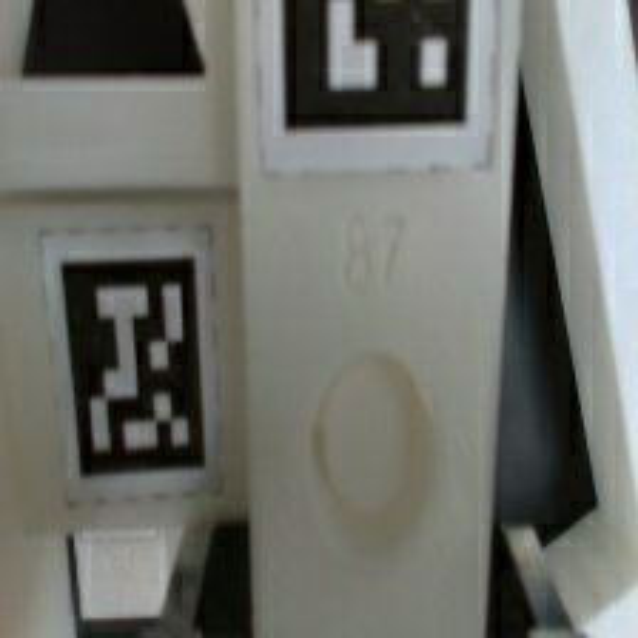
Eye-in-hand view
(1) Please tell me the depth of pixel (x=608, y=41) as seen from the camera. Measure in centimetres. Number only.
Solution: 14
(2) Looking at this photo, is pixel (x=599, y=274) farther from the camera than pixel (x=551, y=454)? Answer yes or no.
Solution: No.
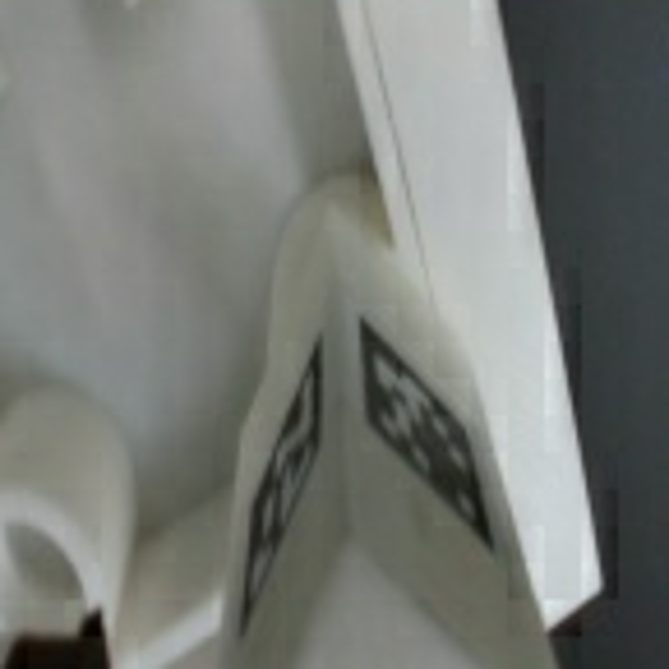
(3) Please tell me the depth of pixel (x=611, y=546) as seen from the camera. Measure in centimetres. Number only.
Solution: 18
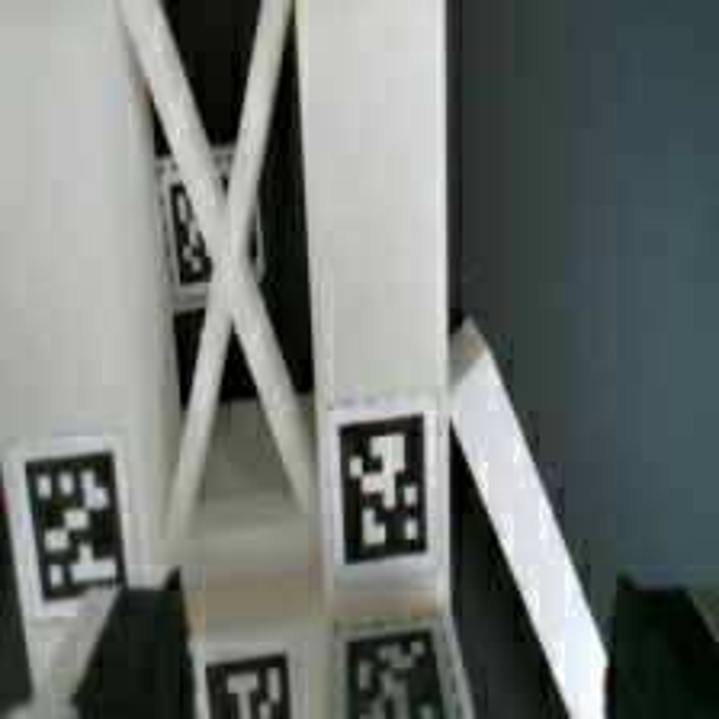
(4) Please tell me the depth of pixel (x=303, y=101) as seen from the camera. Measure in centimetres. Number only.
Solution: 10
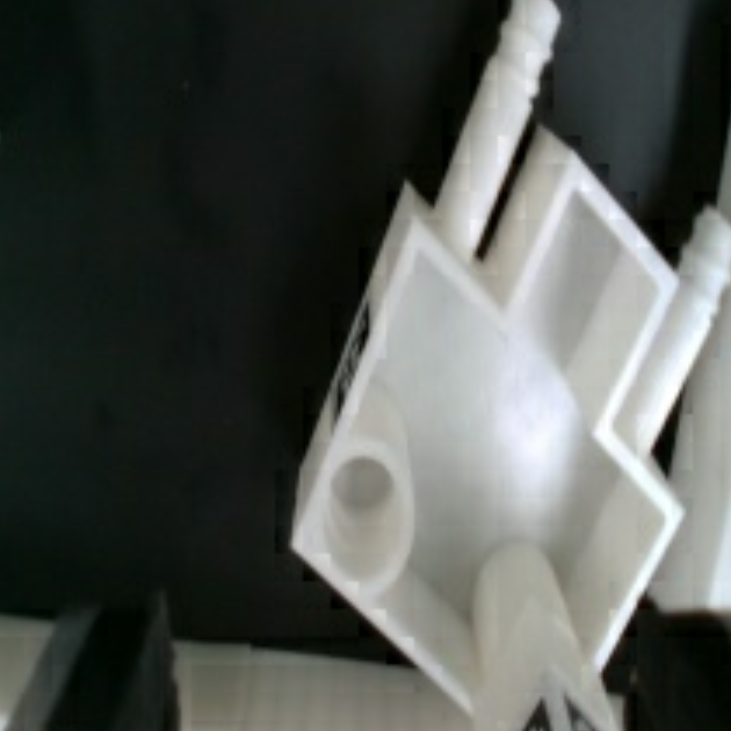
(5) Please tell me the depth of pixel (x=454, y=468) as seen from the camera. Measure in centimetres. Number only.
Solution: 20
